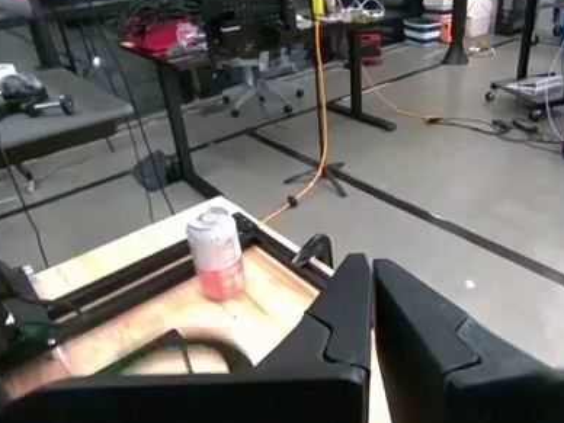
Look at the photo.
Q: distance between the spot at (83, 119) and the spot at (375, 212), in metres? Leave out the unit. -> 1.70
Camera-to-spot at (506, 178) range, in metres? Leave out the unit. -> 2.57
How far away does the spot at (490, 47) sit from the point where this was shot, in metres? Leave out the unit. -> 4.89
What is the depth value of the spot at (83, 119), in metres? Leave out the unit. -> 0.98
Would you say the spot at (96, 205) sits under 2 m away from the camera? -> no
What's the 3D distance the spot at (135, 86) to the spot at (96, 205), in metres? Leave out the unit. -> 1.17
Is it more than 6 m from the camera to the spot at (375, 212)? -> no
Calculate the distance from the spot at (250, 141) to the spot at (506, 178). Answer in metres. Leave out the unit. -> 1.73
